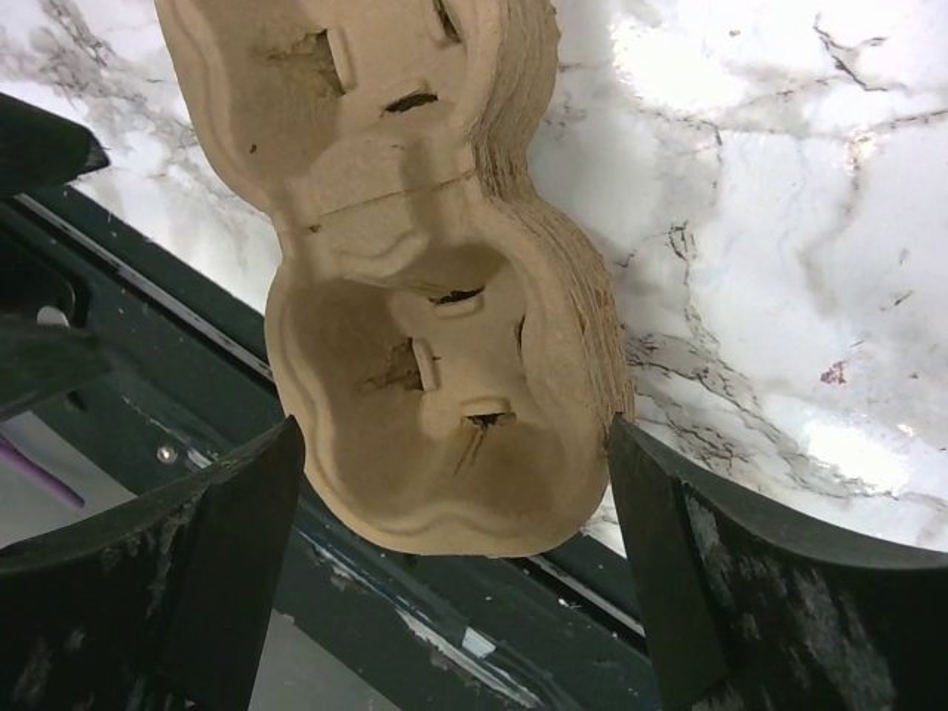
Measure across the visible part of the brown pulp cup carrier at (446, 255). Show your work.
Real span ≈ 9.6 cm
Edge pixels: (270, 292), (577, 229)
Apparent span = √((577 - 270)² + (292 - 229)²) = 313 px
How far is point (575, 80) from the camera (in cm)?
20.5
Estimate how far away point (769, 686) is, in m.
0.07
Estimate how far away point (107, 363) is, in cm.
12.2
